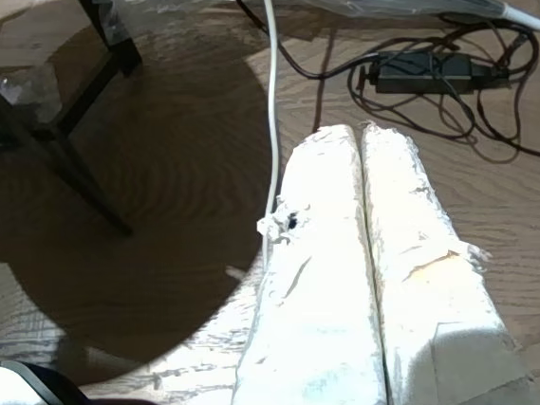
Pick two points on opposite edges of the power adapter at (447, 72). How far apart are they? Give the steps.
Physical span ≈ 15.8 cm
Opposite edges: (368, 71), (494, 74)
Span in the image = √((494 − 368)² + (74 − 71)²) = 126 px
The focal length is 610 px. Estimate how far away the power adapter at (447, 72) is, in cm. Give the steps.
Distance = focal length × physical span ÷ span in the image = 610 × 15.8 ÷ 126 = 76.5 cm
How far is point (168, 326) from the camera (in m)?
0.73
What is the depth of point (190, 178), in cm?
78.8
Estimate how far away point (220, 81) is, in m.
0.83
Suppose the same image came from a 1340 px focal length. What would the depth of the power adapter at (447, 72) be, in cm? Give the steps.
Distance = focal length × physical span ÷ span in the image = 1340 × 15.8 ÷ 126 = 168.0 cm
